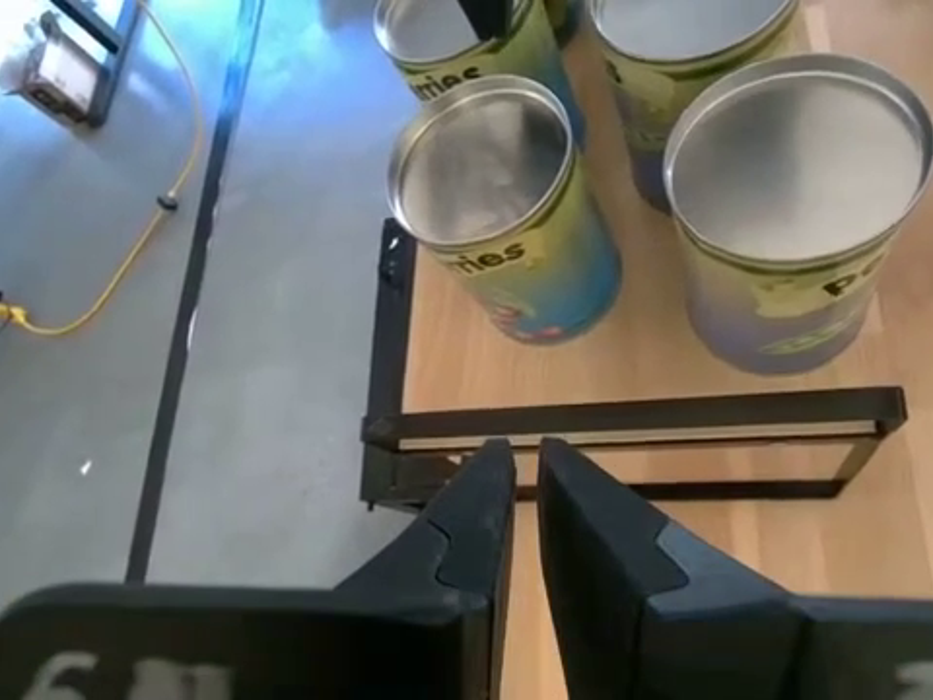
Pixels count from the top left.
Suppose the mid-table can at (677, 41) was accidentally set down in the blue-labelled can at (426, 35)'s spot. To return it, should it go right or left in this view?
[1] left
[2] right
[2]
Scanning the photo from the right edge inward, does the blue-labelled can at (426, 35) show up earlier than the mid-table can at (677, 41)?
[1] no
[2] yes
[1]
